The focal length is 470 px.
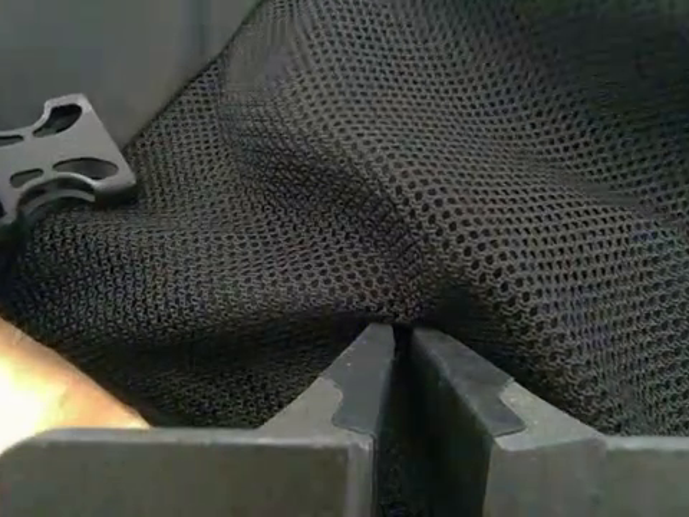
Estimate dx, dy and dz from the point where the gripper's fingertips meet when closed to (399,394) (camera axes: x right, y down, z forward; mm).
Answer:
(-3, 7, -16)

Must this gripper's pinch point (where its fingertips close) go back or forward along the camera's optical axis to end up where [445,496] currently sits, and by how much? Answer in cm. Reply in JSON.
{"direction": "back", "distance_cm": 3.2}

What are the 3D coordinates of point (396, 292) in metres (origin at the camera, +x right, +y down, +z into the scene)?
(0.012, 0.007, 0.103)

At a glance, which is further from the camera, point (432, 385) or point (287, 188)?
point (287, 188)

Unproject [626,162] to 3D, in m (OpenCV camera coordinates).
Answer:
(0.073, -0.025, 0.116)

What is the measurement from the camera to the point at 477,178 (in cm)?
10.6

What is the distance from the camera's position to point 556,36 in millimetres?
119

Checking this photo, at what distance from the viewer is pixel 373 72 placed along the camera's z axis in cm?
12.1

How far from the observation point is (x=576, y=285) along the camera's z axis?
0.317ft

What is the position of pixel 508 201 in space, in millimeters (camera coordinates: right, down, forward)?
(37, -13, 103)

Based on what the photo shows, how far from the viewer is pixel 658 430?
0.299 feet

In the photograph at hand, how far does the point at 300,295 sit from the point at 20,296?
6.9 cm

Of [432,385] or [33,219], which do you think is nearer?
[432,385]

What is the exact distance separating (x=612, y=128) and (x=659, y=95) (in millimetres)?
14

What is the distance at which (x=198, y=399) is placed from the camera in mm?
112

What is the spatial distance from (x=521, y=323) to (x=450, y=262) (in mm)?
19

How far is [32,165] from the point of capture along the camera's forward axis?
0.119 meters

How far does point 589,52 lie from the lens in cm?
11.8

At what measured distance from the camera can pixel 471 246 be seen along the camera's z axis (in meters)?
0.095

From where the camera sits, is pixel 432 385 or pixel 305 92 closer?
pixel 432 385

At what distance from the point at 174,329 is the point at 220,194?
0.124 feet

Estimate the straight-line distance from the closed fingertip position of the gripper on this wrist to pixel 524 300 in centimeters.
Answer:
3.0

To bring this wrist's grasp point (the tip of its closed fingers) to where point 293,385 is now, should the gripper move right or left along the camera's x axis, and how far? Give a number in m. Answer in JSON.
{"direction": "left", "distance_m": 0.025}

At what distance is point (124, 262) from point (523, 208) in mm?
98

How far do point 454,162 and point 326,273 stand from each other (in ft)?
0.130
